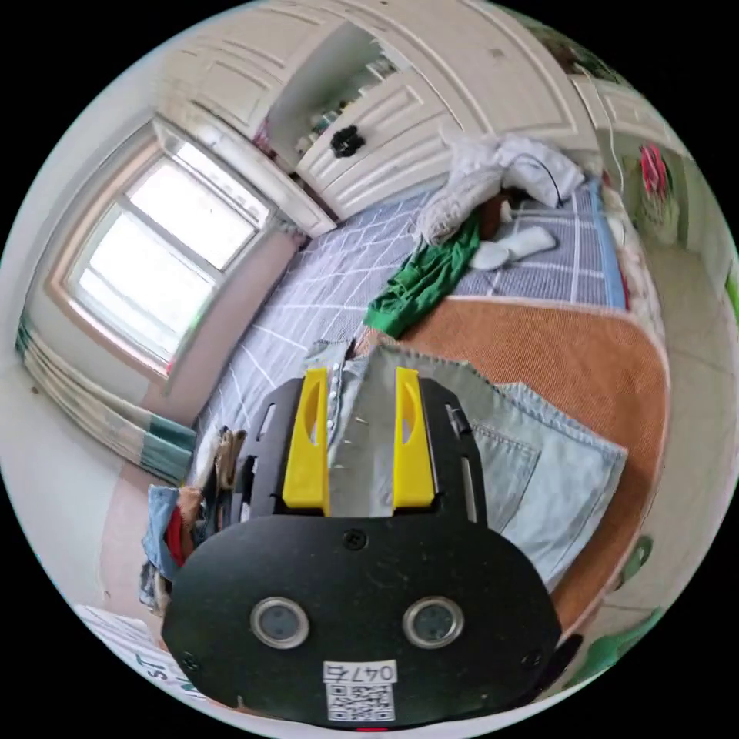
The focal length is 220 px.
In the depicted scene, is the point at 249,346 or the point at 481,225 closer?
the point at 481,225

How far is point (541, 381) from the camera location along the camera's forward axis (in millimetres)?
355

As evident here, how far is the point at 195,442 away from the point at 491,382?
2.659 metres

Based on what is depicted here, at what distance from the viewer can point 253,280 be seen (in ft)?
7.169

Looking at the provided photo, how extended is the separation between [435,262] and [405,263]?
0.478 feet

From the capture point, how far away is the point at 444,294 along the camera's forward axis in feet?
2.033

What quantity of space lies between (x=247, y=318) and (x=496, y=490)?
8.846 ft

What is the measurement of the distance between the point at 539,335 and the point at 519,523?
1.245ft

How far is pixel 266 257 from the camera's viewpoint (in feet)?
7.213

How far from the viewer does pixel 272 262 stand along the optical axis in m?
2.263

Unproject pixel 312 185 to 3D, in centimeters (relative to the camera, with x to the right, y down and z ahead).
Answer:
(-51.0, -166.0, 142.4)

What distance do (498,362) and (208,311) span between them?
263.2cm

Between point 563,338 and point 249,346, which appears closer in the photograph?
point 563,338

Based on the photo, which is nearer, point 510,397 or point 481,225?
point 510,397

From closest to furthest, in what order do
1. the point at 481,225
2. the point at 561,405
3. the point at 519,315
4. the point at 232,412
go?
the point at 561,405 → the point at 519,315 → the point at 481,225 → the point at 232,412

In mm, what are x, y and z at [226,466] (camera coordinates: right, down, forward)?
(-707, 436, 884)

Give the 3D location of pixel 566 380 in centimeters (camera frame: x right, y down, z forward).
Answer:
(38.0, 0.7, 32.0)

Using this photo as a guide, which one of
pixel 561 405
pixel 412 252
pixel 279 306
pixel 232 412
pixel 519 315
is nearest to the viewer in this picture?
pixel 561 405

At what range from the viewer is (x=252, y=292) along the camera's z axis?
2214 mm

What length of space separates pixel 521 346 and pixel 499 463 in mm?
254

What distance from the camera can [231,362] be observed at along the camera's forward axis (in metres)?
2.092

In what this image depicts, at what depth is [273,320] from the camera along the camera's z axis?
1708 millimetres

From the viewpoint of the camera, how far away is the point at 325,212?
1.686 metres
